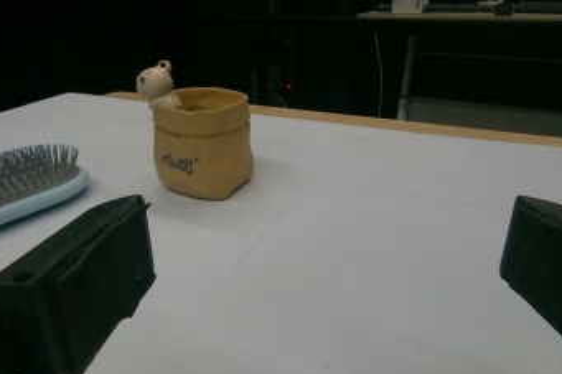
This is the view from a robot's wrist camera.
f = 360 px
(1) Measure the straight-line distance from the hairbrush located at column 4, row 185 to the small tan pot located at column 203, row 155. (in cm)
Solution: ~16.2 cm
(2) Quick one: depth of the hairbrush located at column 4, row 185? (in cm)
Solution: ~28.3 cm
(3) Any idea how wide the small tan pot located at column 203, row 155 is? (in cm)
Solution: ~7.6 cm
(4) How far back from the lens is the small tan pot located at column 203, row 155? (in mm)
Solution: ~278 mm
